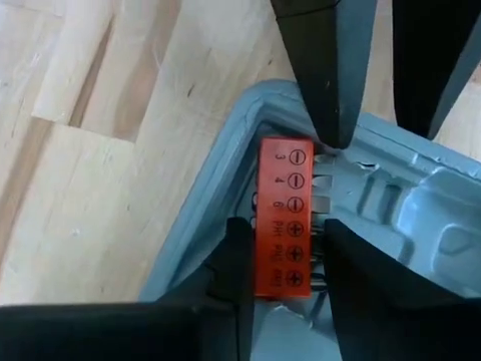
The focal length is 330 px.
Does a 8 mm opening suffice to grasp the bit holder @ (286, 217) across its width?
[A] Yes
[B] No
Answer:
B
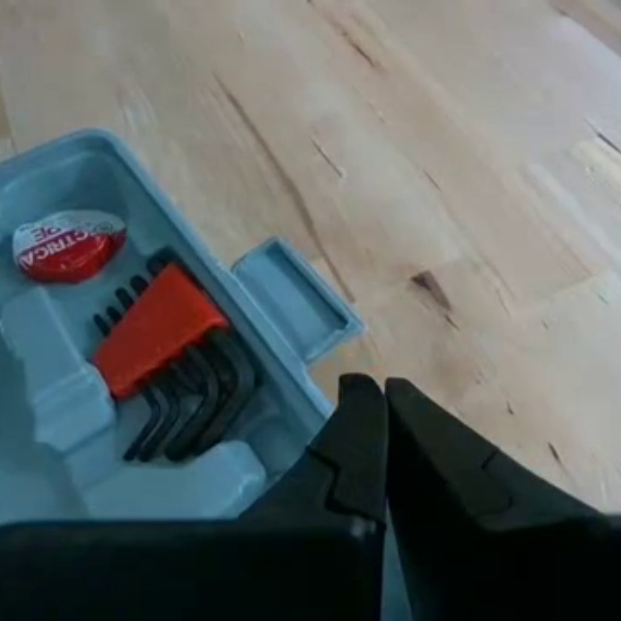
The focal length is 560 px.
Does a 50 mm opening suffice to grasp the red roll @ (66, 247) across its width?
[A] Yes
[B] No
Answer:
A
